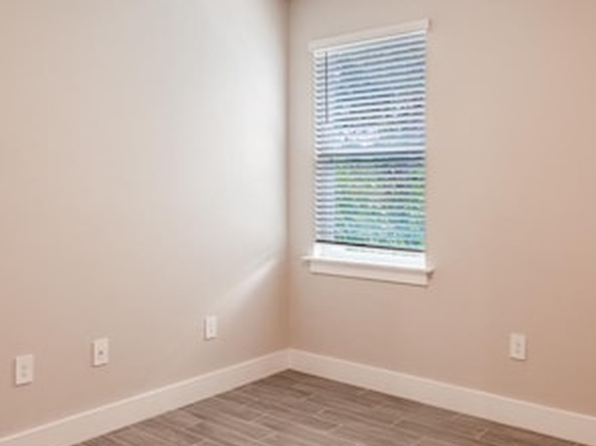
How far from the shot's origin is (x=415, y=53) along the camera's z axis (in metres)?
3.59

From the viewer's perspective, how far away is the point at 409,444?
3037 mm

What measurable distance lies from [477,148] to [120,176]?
191 centimetres

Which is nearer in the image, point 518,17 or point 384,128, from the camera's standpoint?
point 518,17

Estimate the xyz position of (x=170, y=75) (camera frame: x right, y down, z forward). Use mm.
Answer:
(-709, -828, 3455)

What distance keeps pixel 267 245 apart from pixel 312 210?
37 centimetres

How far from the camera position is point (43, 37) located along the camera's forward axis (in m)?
2.90

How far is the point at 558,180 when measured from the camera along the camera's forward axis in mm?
3073

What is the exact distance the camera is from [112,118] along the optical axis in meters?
3.19

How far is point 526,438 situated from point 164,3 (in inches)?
116

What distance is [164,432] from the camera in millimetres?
3212

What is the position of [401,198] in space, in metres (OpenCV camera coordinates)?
(0.62, -0.15, 3.72)

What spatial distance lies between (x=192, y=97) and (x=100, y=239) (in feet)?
3.22

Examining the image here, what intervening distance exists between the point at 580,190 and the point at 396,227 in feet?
3.60

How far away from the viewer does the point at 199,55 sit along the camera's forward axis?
3.60 metres

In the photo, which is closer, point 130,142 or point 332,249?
point 130,142

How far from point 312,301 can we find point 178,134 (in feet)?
4.68

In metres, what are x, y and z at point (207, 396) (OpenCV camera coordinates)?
(-0.53, 1.01, 3.71)

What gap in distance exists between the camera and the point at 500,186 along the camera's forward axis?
3.28 m

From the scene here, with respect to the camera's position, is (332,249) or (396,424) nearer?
(396,424)

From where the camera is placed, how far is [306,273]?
4.18 m
